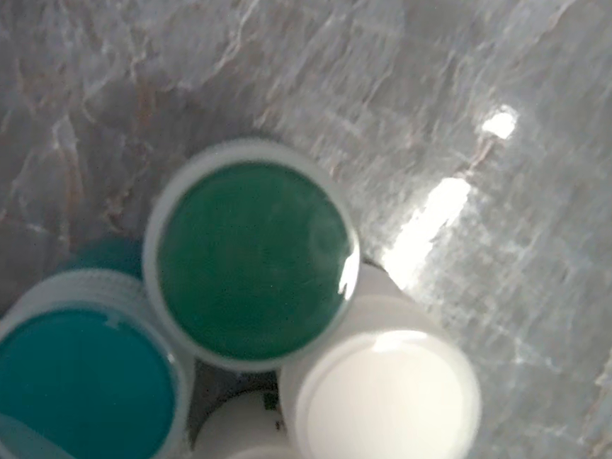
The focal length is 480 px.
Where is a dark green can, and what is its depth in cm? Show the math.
Pixel: (254, 258)
Edge pixels: (164, 328), (332, 182)
Size in the image = sqrt((332 - 164)^2 + (328 - 182)^2) = 223 px
Physical size: about 3.3 cm
Distance = focal length * physical size / size in the image = 480 * 3.3 / 223 = 7.1 cm
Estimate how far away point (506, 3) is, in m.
0.095
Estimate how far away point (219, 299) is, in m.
0.072
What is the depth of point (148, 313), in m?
0.075
